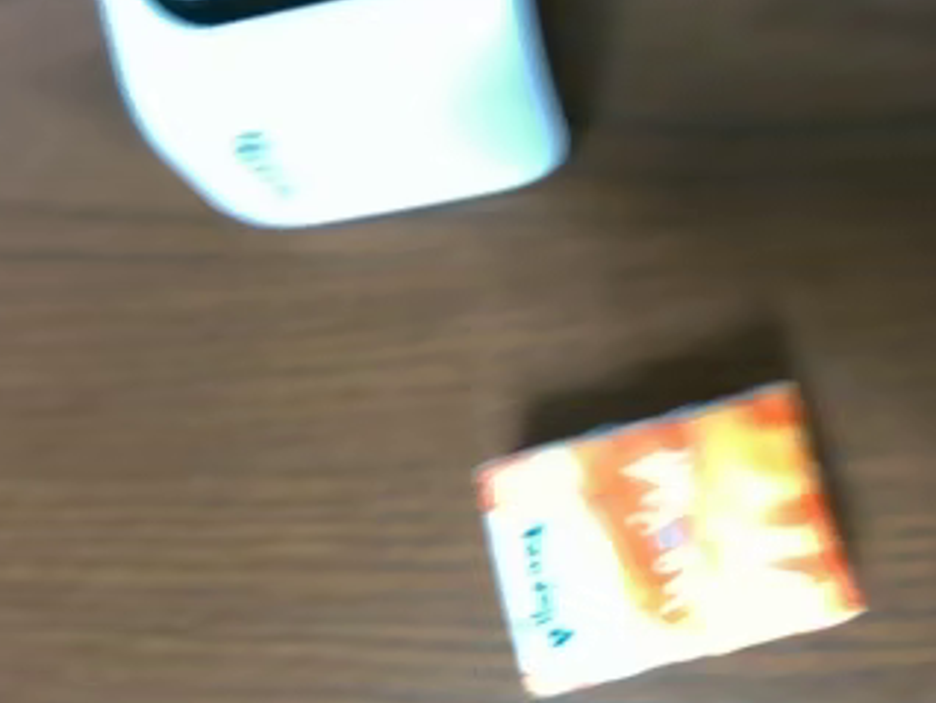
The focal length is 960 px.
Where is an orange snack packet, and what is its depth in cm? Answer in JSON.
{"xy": [660, 522], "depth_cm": 20.7}
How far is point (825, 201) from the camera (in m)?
0.237
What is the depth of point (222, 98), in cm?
20.6
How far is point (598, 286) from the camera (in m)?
0.245
